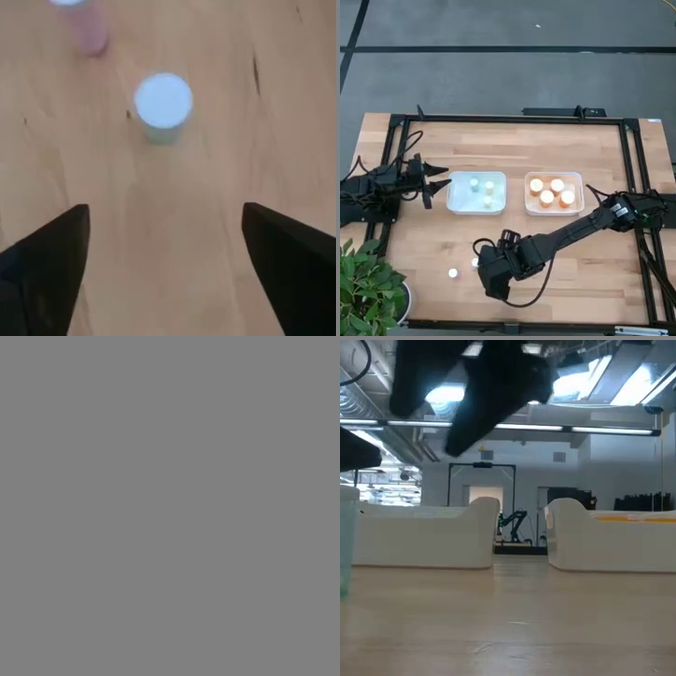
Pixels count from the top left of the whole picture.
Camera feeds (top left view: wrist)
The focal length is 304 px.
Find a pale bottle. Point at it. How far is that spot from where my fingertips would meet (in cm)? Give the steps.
Where the fingertips would meet: pixel (170, 218), depth ≈ 10.9 cm
Pale bottle: pixel (162, 105), depth ≈ 13.8 cm
Forward = object depth - fingertip depth = 13.8 - 10.9 = 2.9 cm
Right of the fingertips ≈ -0.1 cm
Down from the fingertips ≈ -4.6 cm
Total distance = √(forward² + right² + down²) = √(2.9² + (-0.1)² + (-4.6)²) = 5.4 cm
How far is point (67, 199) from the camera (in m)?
0.20
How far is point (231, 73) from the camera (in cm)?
20.0
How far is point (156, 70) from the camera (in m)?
0.20
